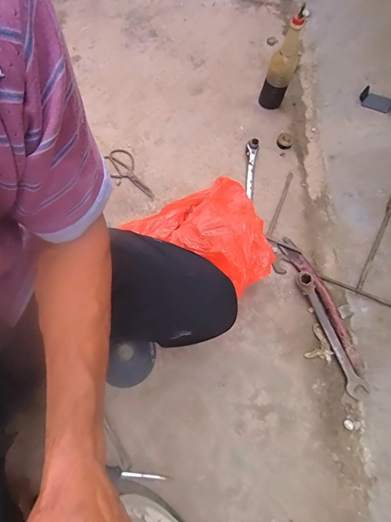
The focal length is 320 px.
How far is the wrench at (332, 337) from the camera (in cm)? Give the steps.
Opposite edges: (296, 275), (358, 397)
Physical size parallel to the image plane: about 31.0 cm
Size in pixels = sqrt((358 - 296)^2 + (397 - 275)^2) = 137 px
Depth = focal length * physical size / size in pixels = 320 * 31.0 / 137 = 72.4 cm
